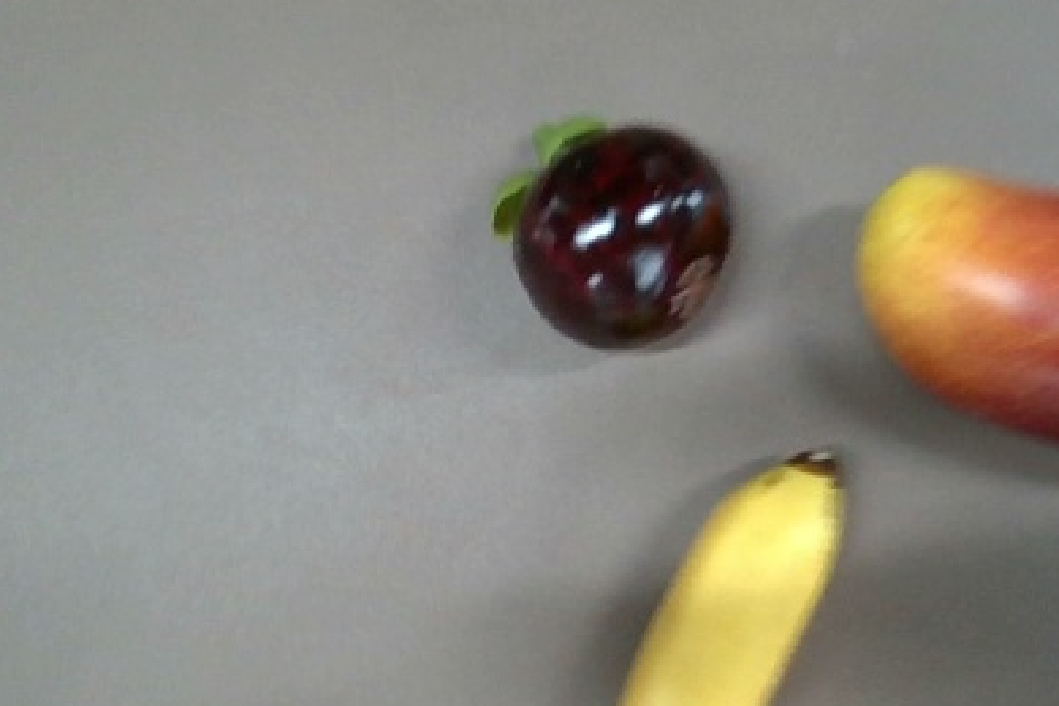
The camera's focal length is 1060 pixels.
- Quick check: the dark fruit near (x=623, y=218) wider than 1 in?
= yep
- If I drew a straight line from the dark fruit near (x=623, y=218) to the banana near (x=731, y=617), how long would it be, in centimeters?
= 11.0
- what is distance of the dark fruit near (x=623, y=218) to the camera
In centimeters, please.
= 27.4
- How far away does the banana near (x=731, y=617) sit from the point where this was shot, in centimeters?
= 28.2
